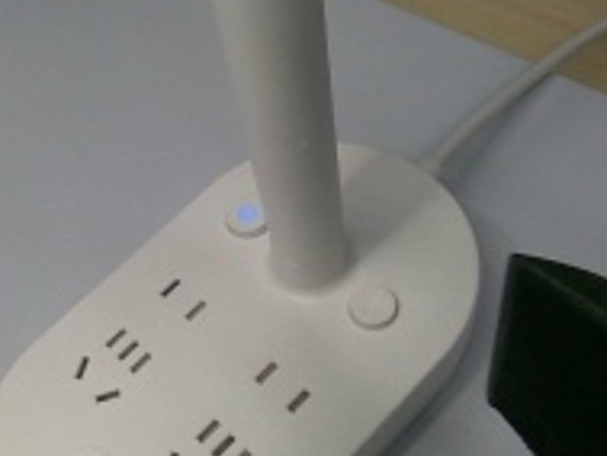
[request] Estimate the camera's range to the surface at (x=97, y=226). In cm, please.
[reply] 28.1 centimetres or so.
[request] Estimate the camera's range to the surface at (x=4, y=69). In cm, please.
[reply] 34.1 centimetres or so.
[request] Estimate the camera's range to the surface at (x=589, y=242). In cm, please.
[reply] 25.8 centimetres or so.
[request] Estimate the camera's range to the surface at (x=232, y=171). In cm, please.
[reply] 25.1 centimetres or so.
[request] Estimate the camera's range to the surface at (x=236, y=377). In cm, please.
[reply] 20.7 centimetres or so.
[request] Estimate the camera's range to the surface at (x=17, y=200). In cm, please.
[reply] 29.2 centimetres or so.
